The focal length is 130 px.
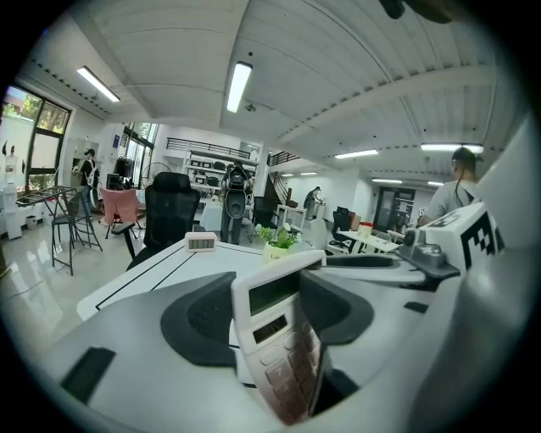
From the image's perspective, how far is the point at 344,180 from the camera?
441.2 cm

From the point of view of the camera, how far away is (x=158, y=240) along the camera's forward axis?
36.41 inches

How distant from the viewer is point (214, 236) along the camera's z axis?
53.6 cm

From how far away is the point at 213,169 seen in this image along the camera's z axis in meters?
2.89

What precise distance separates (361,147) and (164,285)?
454.6cm

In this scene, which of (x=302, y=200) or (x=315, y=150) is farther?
(x=302, y=200)

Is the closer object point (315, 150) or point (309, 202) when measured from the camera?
point (315, 150)

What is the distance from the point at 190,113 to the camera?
2.31m

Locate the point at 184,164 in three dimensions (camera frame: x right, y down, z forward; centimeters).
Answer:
(-202.2, -121.0, 253.9)

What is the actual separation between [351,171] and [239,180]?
14.383 feet

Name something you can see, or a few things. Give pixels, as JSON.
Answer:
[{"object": "white calculator", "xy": [282, 338]}]

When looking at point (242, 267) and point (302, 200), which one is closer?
point (242, 267)

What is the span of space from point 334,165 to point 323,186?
0.94m

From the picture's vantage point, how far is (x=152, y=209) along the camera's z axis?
86.5 centimetres

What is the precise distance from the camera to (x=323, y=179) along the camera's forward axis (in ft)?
16.01

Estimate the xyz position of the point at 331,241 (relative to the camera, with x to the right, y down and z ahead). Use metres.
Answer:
(1.655, 0.701, 3.280)

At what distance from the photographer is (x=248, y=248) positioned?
64.3cm

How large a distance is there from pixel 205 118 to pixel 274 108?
1.82 metres
